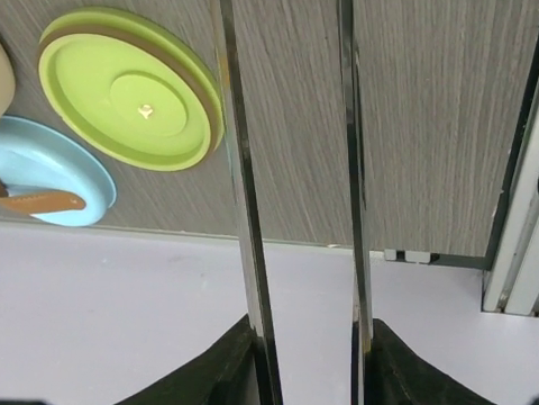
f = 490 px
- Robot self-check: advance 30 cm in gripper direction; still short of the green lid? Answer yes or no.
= no
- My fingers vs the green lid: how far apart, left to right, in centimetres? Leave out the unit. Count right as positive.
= -10.9
